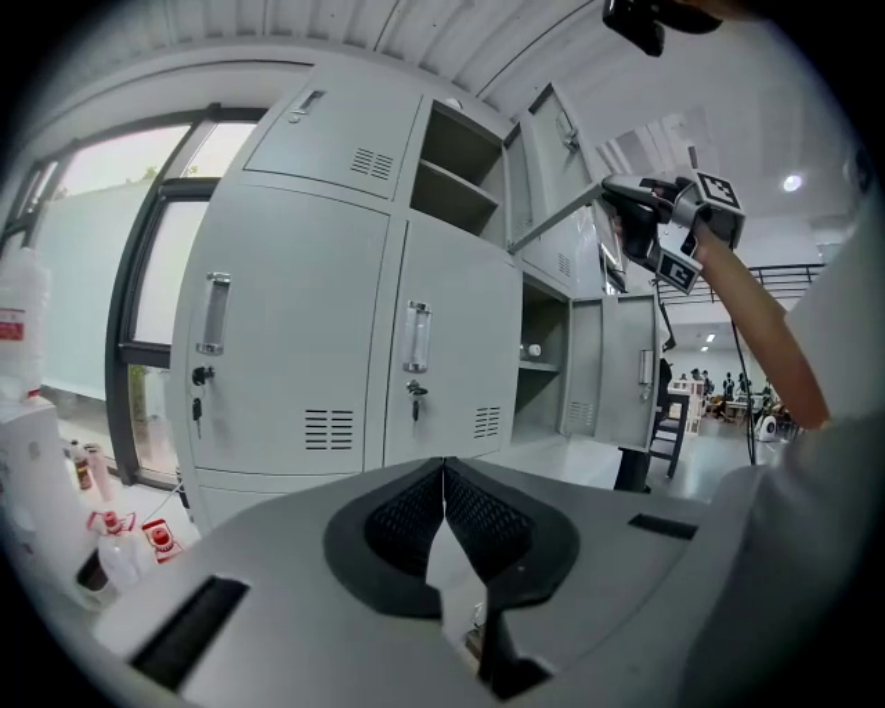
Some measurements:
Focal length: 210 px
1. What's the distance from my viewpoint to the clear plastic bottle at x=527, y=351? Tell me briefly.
Depth: 56.0 centimeters.
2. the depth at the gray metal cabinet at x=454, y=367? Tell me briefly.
36.6 centimeters, roughly.
